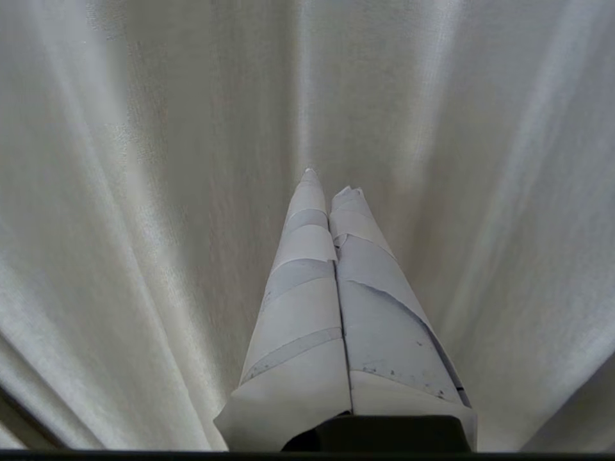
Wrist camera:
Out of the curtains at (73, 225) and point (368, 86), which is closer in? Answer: Point (368, 86)
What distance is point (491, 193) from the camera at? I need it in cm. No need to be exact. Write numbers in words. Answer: Twenty-seven centimetres
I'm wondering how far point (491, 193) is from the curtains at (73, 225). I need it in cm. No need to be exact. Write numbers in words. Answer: Twenty-nine centimetres
